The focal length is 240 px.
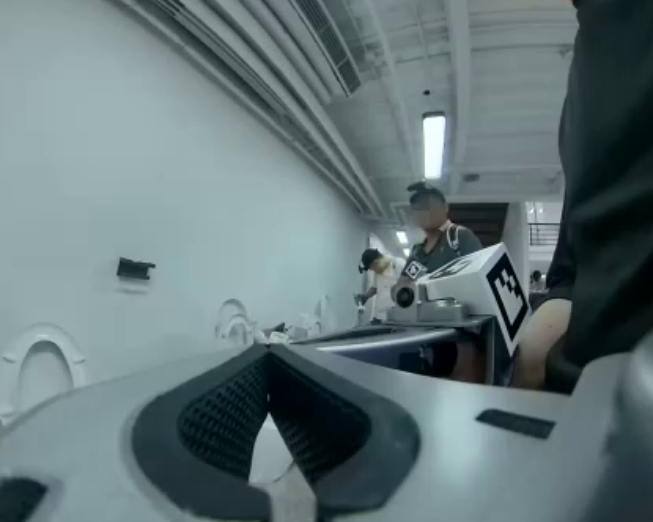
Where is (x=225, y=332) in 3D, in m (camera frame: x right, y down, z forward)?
(-0.533, 0.408, 1.212)

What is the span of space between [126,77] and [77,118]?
0.378 m

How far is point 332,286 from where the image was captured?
342.2cm

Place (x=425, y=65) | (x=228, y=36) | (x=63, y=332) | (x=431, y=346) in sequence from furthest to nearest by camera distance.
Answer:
(x=425, y=65)
(x=228, y=36)
(x=63, y=332)
(x=431, y=346)

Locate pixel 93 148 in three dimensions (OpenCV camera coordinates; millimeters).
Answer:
(-1051, -508, 679)

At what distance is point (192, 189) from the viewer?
1.252m

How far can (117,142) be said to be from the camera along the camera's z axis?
78.0 cm

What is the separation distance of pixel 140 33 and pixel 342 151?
78.12 inches

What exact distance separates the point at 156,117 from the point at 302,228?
178.8 centimetres

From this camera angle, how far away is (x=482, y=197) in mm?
3383

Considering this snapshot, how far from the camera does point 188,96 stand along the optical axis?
110.7 centimetres

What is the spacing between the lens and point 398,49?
1437 millimetres

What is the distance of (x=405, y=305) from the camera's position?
0.698 ft

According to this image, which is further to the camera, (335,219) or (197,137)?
(335,219)

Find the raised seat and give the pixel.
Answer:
[43,370]

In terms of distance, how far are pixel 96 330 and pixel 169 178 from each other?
918 mm

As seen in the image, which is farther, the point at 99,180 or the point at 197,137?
the point at 197,137

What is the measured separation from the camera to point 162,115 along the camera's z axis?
3.223 ft
